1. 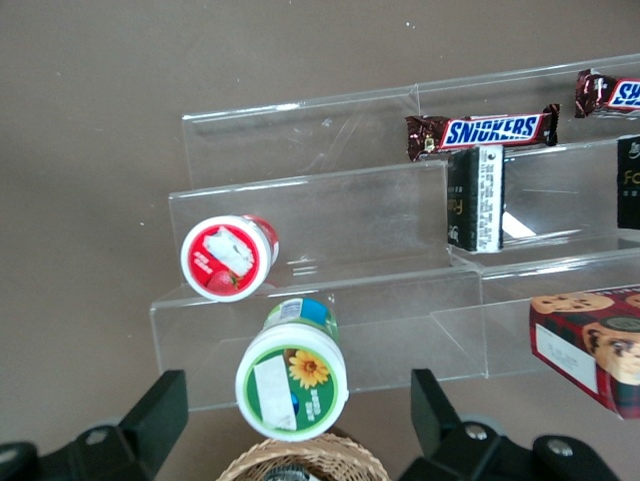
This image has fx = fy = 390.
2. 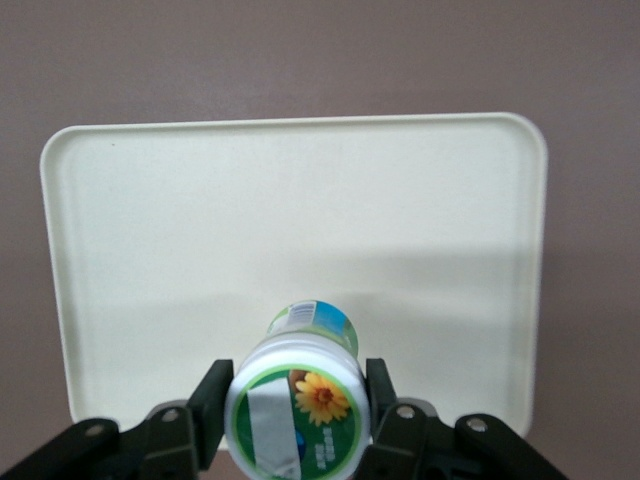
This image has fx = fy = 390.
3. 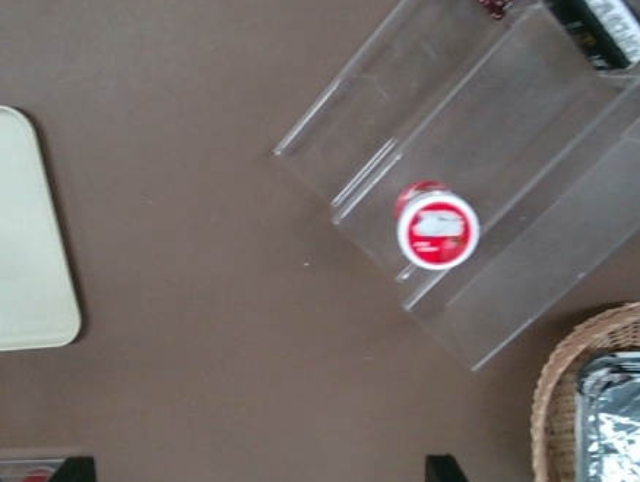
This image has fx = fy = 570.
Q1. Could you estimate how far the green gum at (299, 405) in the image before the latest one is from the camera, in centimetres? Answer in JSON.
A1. {"estimate_cm": 13.4}

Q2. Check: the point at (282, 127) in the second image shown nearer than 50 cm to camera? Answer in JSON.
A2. {"estimate": true}

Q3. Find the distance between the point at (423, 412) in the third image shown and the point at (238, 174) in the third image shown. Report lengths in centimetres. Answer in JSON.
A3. {"estimate_cm": 32.7}

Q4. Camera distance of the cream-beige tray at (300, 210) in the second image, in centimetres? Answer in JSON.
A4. {"estimate_cm": 30.0}

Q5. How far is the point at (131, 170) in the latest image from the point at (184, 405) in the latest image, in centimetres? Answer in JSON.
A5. {"estimate_cm": 27.3}

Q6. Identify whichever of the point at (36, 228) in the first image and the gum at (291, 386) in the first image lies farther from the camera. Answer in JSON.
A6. {"estimate": "point at (36, 228) in the first image"}

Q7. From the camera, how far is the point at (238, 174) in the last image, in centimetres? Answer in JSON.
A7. {"estimate_cm": 57.2}

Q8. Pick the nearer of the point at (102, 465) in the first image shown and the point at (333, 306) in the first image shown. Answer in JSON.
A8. {"estimate": "point at (102, 465) in the first image shown"}

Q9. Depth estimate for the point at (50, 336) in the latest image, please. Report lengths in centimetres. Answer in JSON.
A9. {"estimate_cm": 62.8}

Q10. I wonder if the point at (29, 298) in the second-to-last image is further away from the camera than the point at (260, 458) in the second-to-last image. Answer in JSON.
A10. {"estimate": true}

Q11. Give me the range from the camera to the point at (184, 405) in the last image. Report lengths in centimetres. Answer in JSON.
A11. {"estimate_cm": 64.1}

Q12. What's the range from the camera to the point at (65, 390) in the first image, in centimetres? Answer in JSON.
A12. {"estimate_cm": 42.5}

